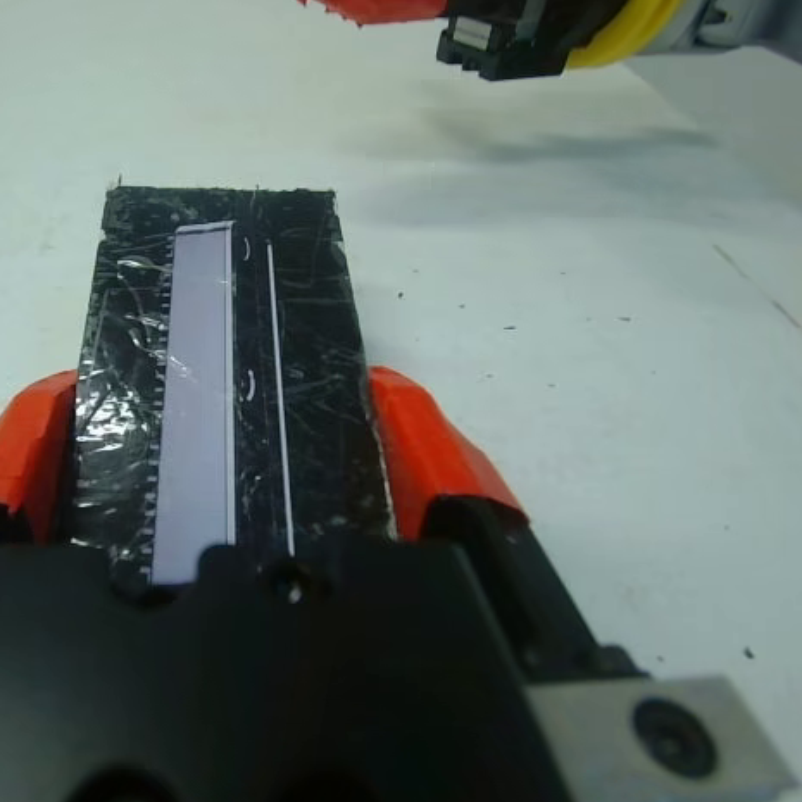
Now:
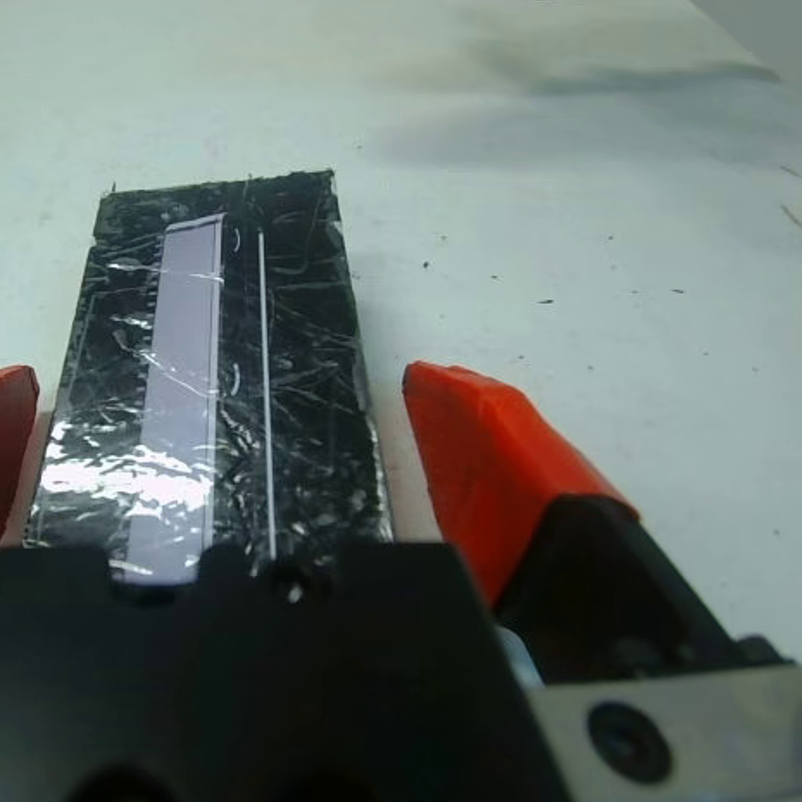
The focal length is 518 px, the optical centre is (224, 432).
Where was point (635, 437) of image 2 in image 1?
[596, 445]
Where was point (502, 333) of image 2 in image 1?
[473, 355]
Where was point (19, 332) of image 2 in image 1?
[24, 350]
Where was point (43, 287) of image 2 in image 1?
[46, 310]
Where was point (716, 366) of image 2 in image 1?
[662, 384]
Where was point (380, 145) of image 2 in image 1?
[354, 191]
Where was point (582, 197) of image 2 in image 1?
[535, 239]
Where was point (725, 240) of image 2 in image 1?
[663, 276]
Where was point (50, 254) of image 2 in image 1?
[52, 280]
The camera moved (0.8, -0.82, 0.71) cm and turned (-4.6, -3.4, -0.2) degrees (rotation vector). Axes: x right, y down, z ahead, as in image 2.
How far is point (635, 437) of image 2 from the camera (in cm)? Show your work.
Same point in image 1: (596, 445)
Lens distortion: small
With the camera's turn undone = (596, 445) rotated by (4.6, 3.4, 0.2) degrees = (645, 404)
Disparity in y = 404 - 437 = -33 px
Pixels from centre = 404 - 432 = -28 px
Depth = (focal length * move down - pixels from centre * move ahead) / disparity = (518 * (-0.82) - (-28) * 0.71) / (-33) = (-424.76 - (-19.88)) / (-33) = -404.88 / (-33) = 12.3 cm
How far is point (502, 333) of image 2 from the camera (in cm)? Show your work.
Same point in image 1: (473, 355)
Lens distortion: small
With the camera's turn undone = (473, 355) rotated by (4.6, 3.4, 0.2) degrees = (517, 310)
Disparity in y = 310 - 333 = -23 px
Pixels from centre = 310 - 432 = -122 px
Depth = (focal length * move down - pixels from centre * move ahead) / disparity = (518 * (-0.82) - (-122) * 0.71) / (-23) = (-424.76 - (-86.62)) / (-23) = -338.14 / (-23) = 14.7 cm
